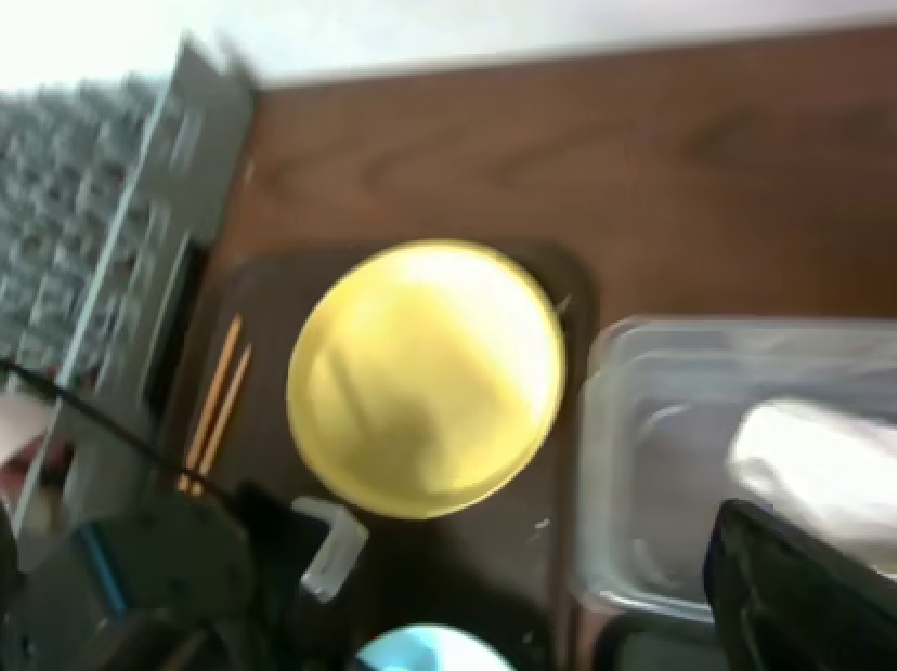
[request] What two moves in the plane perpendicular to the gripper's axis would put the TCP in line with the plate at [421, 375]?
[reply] The sideways and vertical offset from the gripper's axis to the plate at [421, 375] is 45 mm to the right and 173 mm down.
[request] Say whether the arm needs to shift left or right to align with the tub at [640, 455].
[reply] The side of the gripper that the tub at [640, 455] is on is the right.
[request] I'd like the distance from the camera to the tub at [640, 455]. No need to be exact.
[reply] In camera coordinates, the tub at [640, 455] has a depth of 407 mm.
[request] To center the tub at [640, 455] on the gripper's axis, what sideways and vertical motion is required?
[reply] The alignment correction needed for the tub at [640, 455] in the tool frame is 166 mm to the right and 179 mm down.
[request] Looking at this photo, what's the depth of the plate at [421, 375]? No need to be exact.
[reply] The depth of the plate at [421, 375] is 480 mm.
